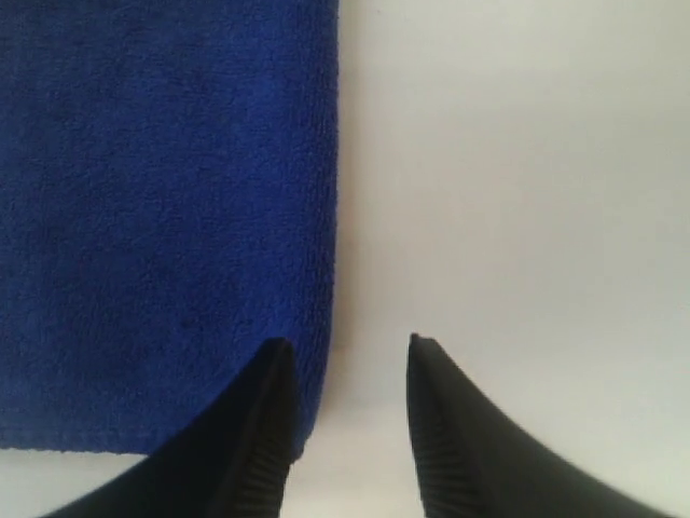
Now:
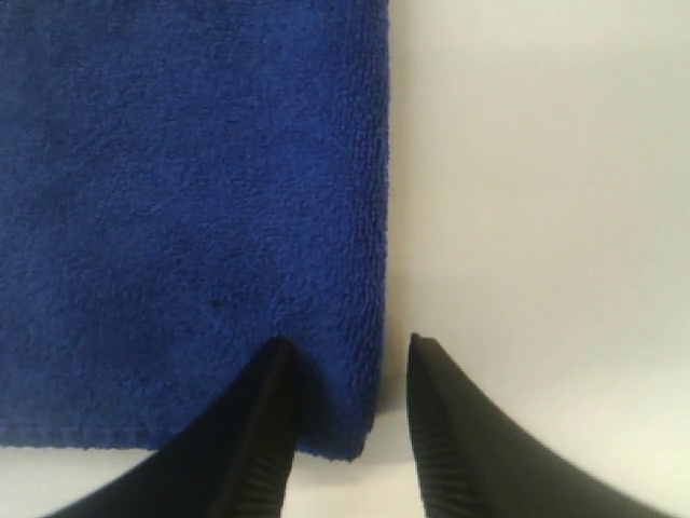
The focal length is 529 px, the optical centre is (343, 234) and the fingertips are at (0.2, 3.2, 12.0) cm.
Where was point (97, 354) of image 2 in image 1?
[79, 367]
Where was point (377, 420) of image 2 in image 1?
[316, 427]
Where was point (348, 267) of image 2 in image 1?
[300, 293]
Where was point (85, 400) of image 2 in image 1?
[67, 407]
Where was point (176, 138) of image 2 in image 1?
[155, 182]
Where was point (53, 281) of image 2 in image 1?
[43, 302]
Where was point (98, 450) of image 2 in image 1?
[74, 452]
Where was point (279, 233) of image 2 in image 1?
[242, 264]
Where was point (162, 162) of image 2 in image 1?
[142, 202]
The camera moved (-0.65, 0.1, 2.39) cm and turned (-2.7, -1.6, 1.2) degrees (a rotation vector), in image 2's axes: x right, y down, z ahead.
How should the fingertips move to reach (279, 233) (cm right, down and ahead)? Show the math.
Match in image 1: (242, 264)
Lens distortion: small, but the shift is too small to rely on once the turn is undone
Depth: about 12.3 cm
Right of the camera = (x - centre x) * depth / focal length = (279 - 343) * 12.3 / 529 = -1.5 cm
Down from the camera = (y - centre y) * depth / focal length = (233 - 234) * 12.3 / 529 = 0.0 cm
Offset = (right, down, depth) - fingertips = (-1.5, 0.0, 12.3) - (0.2, 3.2, 12.0) = (-1.7, -3.2, 0.3) cm
Between the fingers? no
